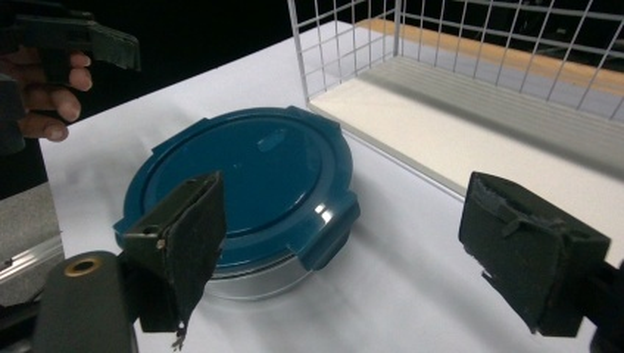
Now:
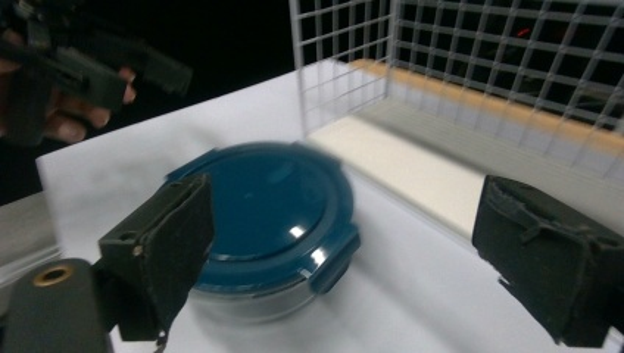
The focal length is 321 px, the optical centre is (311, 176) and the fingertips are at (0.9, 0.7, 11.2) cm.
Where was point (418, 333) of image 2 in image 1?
[423, 306]
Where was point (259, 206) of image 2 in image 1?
[249, 176]
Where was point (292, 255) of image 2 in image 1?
[282, 227]
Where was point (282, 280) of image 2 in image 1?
[271, 256]
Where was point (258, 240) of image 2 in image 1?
[246, 213]
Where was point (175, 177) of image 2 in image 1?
[162, 150]
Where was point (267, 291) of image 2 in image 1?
[255, 268]
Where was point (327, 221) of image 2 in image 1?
[322, 188]
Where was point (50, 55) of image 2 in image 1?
out of view
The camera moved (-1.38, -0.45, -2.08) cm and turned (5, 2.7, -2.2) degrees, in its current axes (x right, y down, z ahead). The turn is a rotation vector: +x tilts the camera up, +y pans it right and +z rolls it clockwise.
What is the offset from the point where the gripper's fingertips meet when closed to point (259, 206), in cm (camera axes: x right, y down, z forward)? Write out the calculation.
In image 1: (249, 176)
Lens distortion: small
With the camera's turn undone = (249, 176) rotated by (-5, -2.7, 2.2) degrees = (232, 202)
Parallax in x = 232 - 259 = -27 px
Pixels from centre = 232 - 311 = -79 px
Depth = (focal length * move right - pixels from centre * move ahead) / parallax = (321 * (-1.38) - (-79) * (-2.08)) / (-27) = (-442.98 - 164.32) / (-27) = -607.3 / (-27) = 22.5 cm
Right of the camera = (x - centre x) * depth / focal length = (259 - 311) * 22.5 / 321 = -3.6 cm
Down from the camera = (y - centre y) * depth / focal length = (206 - 176) * 22.5 / 321 = 2.1 cm
Offset = (right, down, depth) - fingertips = (-3.6, 2.1, 22.5) - (0.9, 0.7, 11.2) = (-4.5, 1.4, 11.3) cm
Between the fingers? no
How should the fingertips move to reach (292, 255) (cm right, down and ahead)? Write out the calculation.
In image 1: (282, 227)
Lens distortion: small
With the camera's turn undone = (282, 227) rotated by (-5, -2.7, 2.2) degrees = (263, 255)
Parallax in x = 263 - 292 = -29 px
Pixels from centre = 263 - 311 = -48 px
Depth = (focal length * move right - pixels from centre * move ahead) / parallax = (321 * (-1.38) - (-48) * (-2.08)) / (-29) = (-442.98 - 99.84) / (-29) = -542.82 / (-29) = 18.7 cm
Right of the camera = (x - centre x) * depth / focal length = (292 - 311) * 18.7 / 321 = -1.1 cm
Down from the camera = (y - centre y) * depth / focal length = (255 - 176) * 18.7 / 321 = 4.6 cm
Offset = (right, down, depth) - fingertips = (-1.1, 4.6, 18.7) - (0.9, 0.7, 11.2) = (-2.0, 3.9, 7.5) cm
Between the fingers? no
